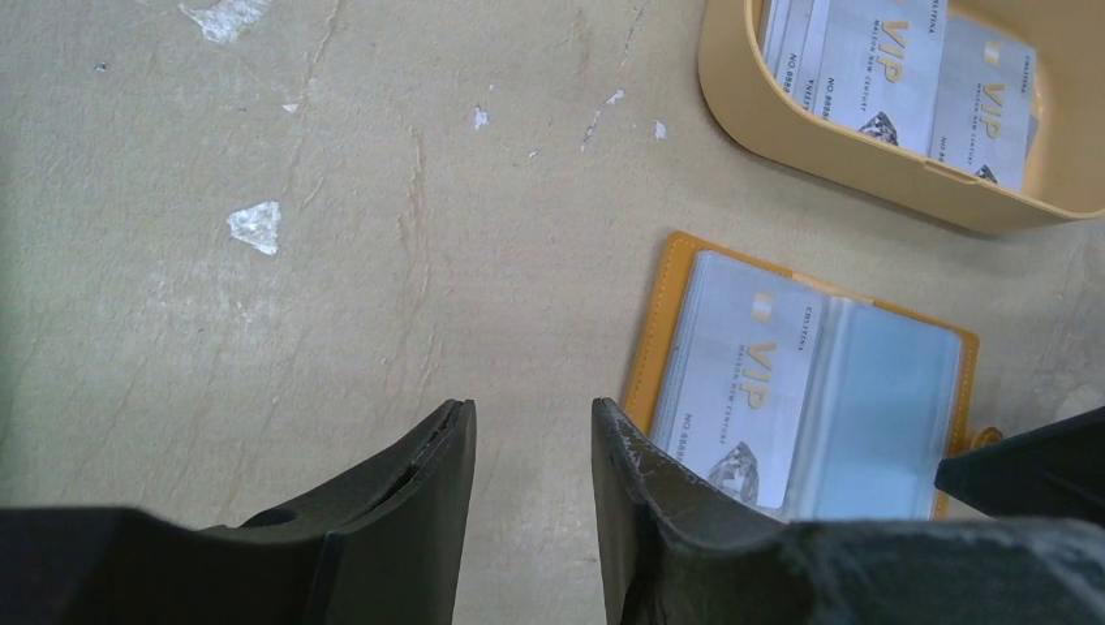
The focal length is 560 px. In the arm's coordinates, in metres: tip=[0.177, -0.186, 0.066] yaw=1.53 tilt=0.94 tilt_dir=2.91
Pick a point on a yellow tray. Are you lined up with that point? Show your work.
Yellow tray: pixel (789, 136)
Where the gripper would land, going straight down: (497, 399)
Gap right in the picture ≈ 0.099 m
Gap up in the picture ≈ 0.096 m
Picture right, in the arm's axes = (cos(yaw), sin(yaw)) = (cos(1.53), sin(1.53)) = (0.041, 0.999)
Picture up, in the arm's axes = (-sin(yaw), cos(yaw)) = (-0.999, 0.041)
Move = gap right * picture right + gap up * picture up = 0.099 * (0.041, 0.999) + 0.096 * (-0.999, 0.041) = (-0.092, 0.103) m
Goal = tip + move = (0.177, -0.186) + (-0.092, 0.103) = (0.085, -0.083) m
Length of the move = sqrt((-0.092)^2 + 0.103^2) = 0.138 m
Lined up (within 0.02 m)? 0.138 >= 0.02, so no
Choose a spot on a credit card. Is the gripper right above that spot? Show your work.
Credit card: pixel (884, 33)
Where the gripper would land, going straight down: (497, 399)
Gap right in the picture ≈ 0.146 m
Gap up in the picture ≈ 0.144 m
Picture right, in the arm's axes = (cos(yaw), sin(yaw)) = (cos(1.53), sin(1.53)) = (0.041, 0.999)
Picture up, in the arm's axes = (-sin(yaw), cos(yaw)) = (-0.999, 0.041)
Move = gap right * picture right + gap up * picture up = 0.146 * (0.041, 0.999) + 0.144 * (-0.999, 0.041) = (-0.138, 0.152) m
Goal = tip + move = (0.177, -0.186) + (-0.138, 0.152) = (0.039, -0.034) m
Length of the move = sqrt((-0.138)^2 + 0.152^2) = 0.205 m
Lined up (within 0.02 m)? 0.205 >= 0.02, so no
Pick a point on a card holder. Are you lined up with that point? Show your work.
Card holder: pixel (884, 391)
Where the gripper would land, going straight down: (497, 399)
Gap right in the picture ≈ 0.160 m
Gap up in the picture ≈ 0.003 m
Picture right, in the arm's axes = (cos(yaw), sin(yaw)) = (cos(1.53), sin(1.53)) = (0.041, 0.999)
Picture up, in the arm's axes = (-sin(yaw), cos(yaw)) = (-0.999, 0.041)
Move = gap right * picture right + gap up * picture up = 0.160 * (0.041, 0.999) + 0.003 * (-0.999, 0.041) = (0.004, 0.160) m
Goal = tip + move = (0.177, -0.186) + (0.004, 0.160) = (0.181, -0.026) m
Length of the move = sqrt(0.004^2 + 0.160^2) = 0.160 m
Lined up (within 0.02 m)? 0.160 >= 0.02, so no
